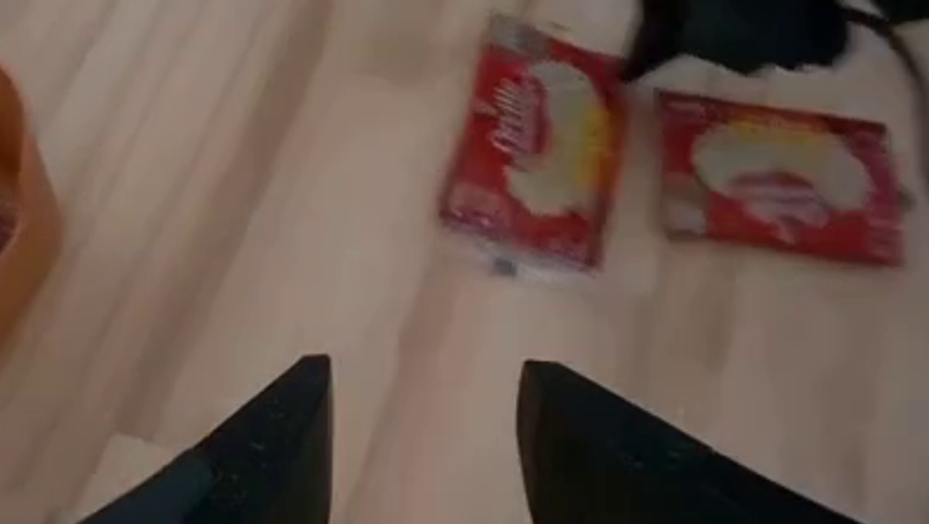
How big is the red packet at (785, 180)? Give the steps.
Physical size ~ 15.7 cm
Edges: (663, 162), (898, 197)
Size in pixels = sqrt((898 - 663)**2 + (197 - 162)**2) = 238 px
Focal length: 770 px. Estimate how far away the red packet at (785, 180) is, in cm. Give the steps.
Distance = focal length * physical size / size in pixels = 770 * 15.7 / 238 = 50.8 cm
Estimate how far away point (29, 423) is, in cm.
42.5
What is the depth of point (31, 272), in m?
0.422
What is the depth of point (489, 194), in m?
0.502
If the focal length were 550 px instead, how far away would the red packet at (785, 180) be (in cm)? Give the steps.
Distance = focal length * physical size / size in pixels = 550 * 15.7 / 238 = 36.3 cm
